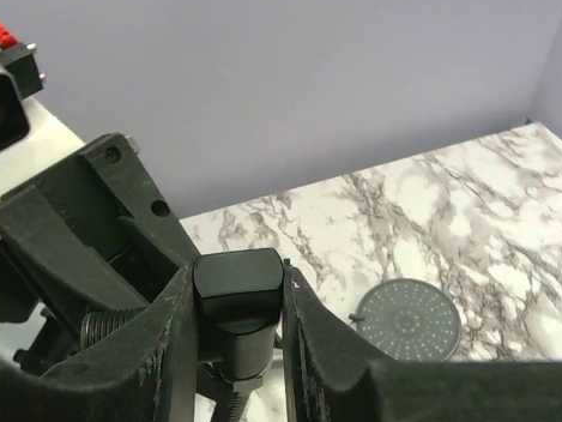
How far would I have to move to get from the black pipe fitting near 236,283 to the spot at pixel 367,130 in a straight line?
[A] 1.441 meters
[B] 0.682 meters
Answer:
[B]
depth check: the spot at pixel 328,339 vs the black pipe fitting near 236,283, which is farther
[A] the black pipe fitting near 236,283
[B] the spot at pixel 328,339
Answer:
[A]
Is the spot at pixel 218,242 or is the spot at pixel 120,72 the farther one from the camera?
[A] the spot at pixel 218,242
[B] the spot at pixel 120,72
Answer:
[A]
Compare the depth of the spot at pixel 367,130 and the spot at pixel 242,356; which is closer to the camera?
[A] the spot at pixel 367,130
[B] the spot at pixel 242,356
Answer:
[B]
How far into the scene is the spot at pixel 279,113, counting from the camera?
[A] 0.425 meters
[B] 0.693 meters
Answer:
[B]
